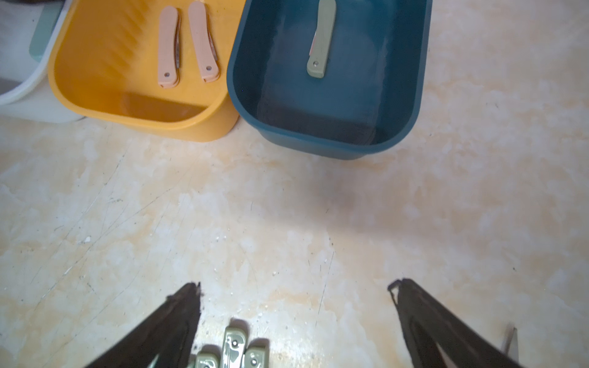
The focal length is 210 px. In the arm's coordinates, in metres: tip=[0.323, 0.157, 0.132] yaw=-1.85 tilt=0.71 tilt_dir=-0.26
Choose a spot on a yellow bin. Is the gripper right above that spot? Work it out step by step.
Yellow bin: at (103, 62)
Spot straight below the gripper: (296, 265)
Offset right in the picture ≈ -0.216 m
Offset up in the picture ≈ 0.200 m
Picture right, in the arm's axes = (cos(yaw), sin(yaw)) = (cos(-1.85), sin(-1.85)) = (-0.276, -0.961)
Picture up, in the arm's axes = (-sin(yaw), cos(yaw)) = (0.961, -0.276)
Move = offset right * picture right + offset up * picture up = -0.216 * (-0.276, -0.961) + 0.200 * (0.961, -0.276) = (0.252, 0.152) m
Goal = tip + move = (0.323, 0.157) + (0.252, 0.152) = (0.575, 0.309) m
Length of the move = sqrt(0.252^2 + 0.152^2) = 0.294 m
Lined up (within 0.02 m)? 0.294 >= 0.02, so no
